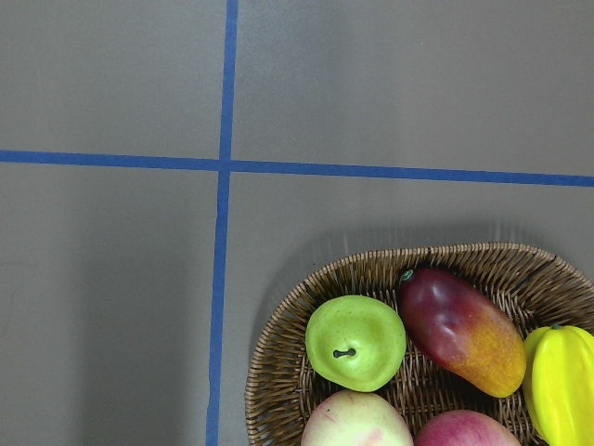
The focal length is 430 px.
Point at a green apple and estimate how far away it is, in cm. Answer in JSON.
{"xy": [355, 336], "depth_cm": 30.1}
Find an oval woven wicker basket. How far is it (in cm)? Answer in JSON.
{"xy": [533, 283], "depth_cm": 35.6}
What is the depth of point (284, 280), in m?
0.37
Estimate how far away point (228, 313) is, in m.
0.37
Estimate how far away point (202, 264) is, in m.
0.37
